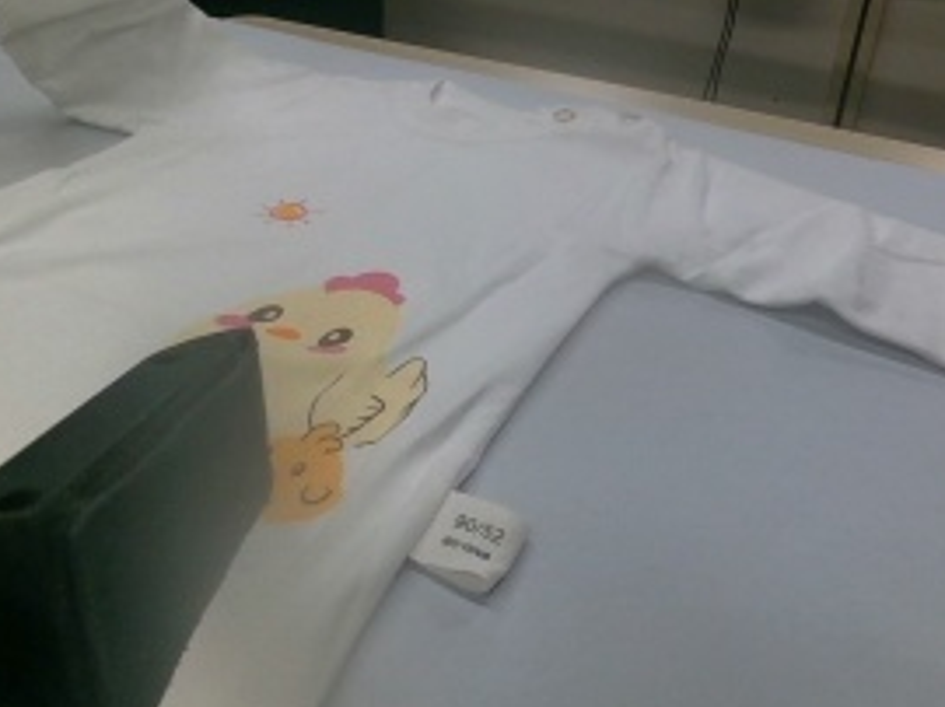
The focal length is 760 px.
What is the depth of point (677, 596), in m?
0.18
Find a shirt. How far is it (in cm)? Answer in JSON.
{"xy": [393, 215], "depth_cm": 32.8}
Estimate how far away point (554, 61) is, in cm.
161.8
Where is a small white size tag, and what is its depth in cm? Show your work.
Pixel: (470, 547)
Endpoints: (449, 582), (496, 500)
Size in pixels = sqrt((496 - 449)^2 + (582 - 500)^2) = 95 px
True size ≈ 2.4 cm
Depth = focal length * true size / size in pixels = 760 * 2.4 / 95 = 19.2 cm
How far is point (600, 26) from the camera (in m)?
1.54
